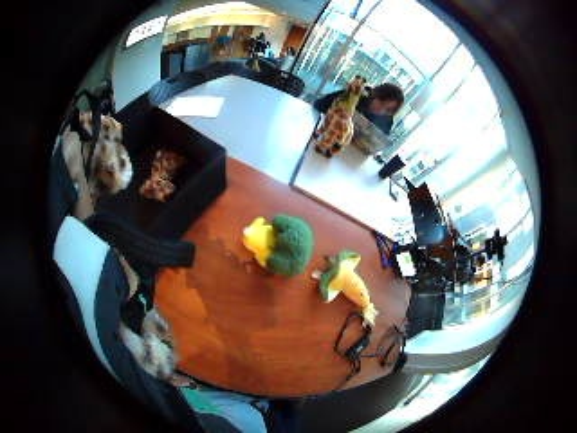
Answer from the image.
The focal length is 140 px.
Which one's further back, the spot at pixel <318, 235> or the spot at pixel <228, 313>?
spot at pixel <318, 235>
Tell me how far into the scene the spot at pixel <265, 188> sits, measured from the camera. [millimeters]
432
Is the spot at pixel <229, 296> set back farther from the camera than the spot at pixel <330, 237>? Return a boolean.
false
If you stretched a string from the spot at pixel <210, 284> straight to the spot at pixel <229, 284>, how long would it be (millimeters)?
47
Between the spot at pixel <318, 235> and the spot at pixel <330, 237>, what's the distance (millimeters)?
49
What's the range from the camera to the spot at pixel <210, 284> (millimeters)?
265
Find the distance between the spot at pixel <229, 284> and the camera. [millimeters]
283
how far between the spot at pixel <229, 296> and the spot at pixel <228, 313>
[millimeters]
41
